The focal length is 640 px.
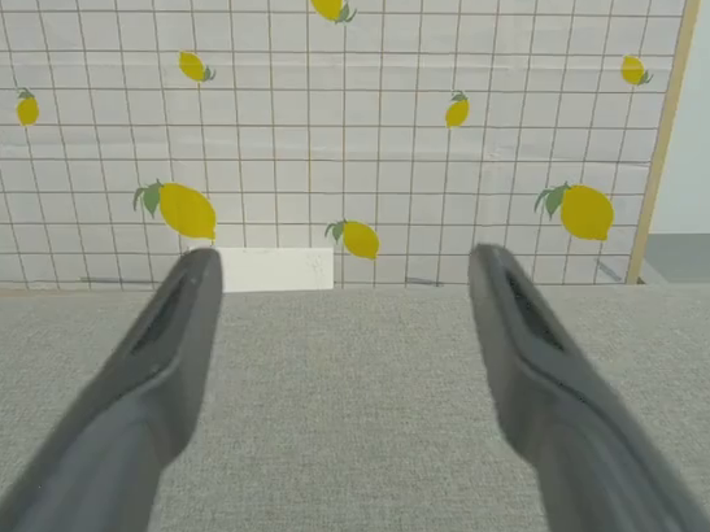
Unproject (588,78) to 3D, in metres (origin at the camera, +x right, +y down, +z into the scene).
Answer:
(0.311, -0.253, 0.842)

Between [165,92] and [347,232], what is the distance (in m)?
0.325

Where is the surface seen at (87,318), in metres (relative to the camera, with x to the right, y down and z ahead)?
(-0.175, 0.034, 0.406)

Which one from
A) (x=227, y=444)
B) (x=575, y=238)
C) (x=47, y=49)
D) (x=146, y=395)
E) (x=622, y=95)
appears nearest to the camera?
(x=146, y=395)

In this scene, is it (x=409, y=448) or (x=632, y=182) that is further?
(x=632, y=182)

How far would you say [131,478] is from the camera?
2.85 inches

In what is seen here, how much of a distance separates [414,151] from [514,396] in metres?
0.819

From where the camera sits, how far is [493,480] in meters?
0.281

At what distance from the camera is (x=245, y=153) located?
87.2 cm

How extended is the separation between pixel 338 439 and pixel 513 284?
0.219 m

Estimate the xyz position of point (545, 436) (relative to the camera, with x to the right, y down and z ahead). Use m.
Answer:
(0.023, 0.020, 0.079)

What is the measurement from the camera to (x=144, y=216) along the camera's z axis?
0.912 m

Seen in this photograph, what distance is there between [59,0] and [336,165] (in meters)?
0.419

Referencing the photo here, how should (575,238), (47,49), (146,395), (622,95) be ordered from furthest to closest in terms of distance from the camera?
(575,238) > (622,95) > (47,49) > (146,395)

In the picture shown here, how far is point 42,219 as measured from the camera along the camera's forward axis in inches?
35.79

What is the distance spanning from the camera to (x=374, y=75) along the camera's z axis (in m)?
0.828

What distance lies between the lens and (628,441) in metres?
0.072

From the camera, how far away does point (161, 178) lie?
2.899 feet

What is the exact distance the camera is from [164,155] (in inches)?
34.08

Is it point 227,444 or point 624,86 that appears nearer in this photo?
point 227,444

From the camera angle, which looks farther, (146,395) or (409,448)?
(409,448)

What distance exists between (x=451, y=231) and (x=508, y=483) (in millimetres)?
686

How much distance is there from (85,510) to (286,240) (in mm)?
882
